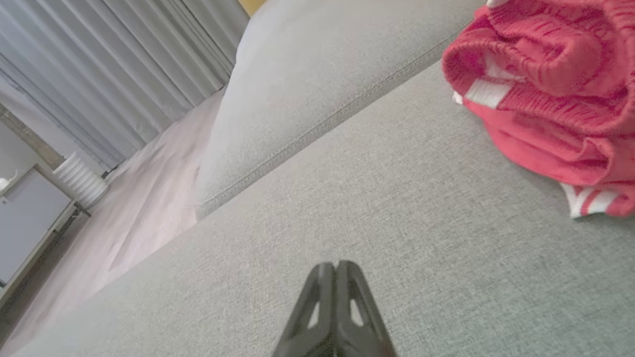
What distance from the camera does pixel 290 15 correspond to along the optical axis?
130.7cm

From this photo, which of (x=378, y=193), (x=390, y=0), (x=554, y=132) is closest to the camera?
(x=554, y=132)

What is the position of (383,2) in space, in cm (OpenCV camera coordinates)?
(11.4, -30.0, 75.2)

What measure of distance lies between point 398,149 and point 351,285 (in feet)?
0.69

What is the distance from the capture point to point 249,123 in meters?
0.69

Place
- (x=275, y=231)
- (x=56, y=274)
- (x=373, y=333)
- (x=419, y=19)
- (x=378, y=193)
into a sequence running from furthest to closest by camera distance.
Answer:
(x=56, y=274)
(x=419, y=19)
(x=275, y=231)
(x=378, y=193)
(x=373, y=333)

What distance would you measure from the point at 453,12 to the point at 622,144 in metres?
0.48

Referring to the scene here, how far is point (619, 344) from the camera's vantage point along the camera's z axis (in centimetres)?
12.3

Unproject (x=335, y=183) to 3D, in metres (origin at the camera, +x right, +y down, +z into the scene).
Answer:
(0.014, 0.004, 0.305)

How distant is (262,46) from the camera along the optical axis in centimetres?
118.2

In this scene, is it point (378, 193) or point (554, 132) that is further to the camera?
point (378, 193)

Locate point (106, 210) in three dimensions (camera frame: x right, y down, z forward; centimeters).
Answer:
(-143.0, 22.0, 280.8)

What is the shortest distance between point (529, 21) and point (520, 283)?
133mm

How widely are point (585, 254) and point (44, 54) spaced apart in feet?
14.10

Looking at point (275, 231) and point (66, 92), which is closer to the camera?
point (275, 231)

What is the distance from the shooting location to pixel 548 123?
0.19 meters

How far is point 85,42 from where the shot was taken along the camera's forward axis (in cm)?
357.6

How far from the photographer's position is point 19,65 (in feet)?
11.81

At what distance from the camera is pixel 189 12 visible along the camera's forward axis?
354.2 cm

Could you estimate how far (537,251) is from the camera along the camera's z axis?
166 millimetres

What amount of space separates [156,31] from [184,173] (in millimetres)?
1837

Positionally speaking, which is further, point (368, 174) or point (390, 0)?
point (390, 0)

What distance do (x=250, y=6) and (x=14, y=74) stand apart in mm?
2320
